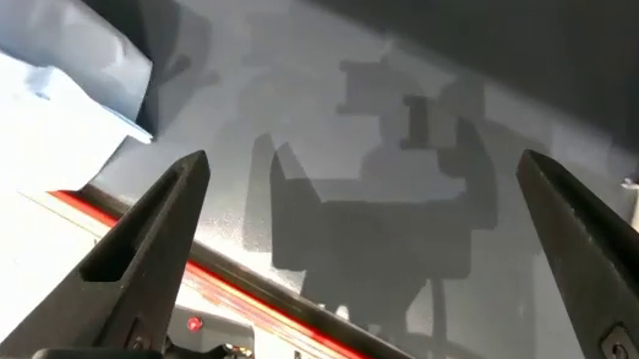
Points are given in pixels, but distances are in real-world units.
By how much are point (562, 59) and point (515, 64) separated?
21mm

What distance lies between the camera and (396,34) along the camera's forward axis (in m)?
0.19

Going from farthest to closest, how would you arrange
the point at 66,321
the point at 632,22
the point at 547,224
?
the point at 632,22
the point at 547,224
the point at 66,321

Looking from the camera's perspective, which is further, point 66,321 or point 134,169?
point 134,169

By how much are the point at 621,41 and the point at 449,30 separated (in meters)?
0.08

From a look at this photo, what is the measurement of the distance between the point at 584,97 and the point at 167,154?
0.20m

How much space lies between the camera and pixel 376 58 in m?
0.19

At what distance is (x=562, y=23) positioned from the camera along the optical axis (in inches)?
7.09

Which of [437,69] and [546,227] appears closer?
[546,227]

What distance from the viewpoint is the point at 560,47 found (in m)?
0.18

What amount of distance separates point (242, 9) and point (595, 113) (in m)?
0.17

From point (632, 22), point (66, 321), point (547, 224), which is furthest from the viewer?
point (632, 22)

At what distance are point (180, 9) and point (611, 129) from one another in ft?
0.69

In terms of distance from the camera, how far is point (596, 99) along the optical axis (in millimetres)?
179

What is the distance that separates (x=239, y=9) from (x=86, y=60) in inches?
2.82

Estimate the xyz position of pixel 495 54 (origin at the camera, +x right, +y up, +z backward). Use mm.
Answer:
(81, 58, -182)

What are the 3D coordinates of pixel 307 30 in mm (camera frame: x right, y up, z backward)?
(-5, 71, -190)

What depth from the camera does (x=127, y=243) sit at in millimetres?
87

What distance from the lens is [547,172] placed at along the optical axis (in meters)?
0.10

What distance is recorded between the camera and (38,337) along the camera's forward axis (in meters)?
0.07

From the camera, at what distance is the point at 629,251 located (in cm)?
7.9

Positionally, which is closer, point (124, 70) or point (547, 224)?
point (547, 224)

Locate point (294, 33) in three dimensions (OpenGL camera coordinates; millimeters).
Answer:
(-12, 70, -191)
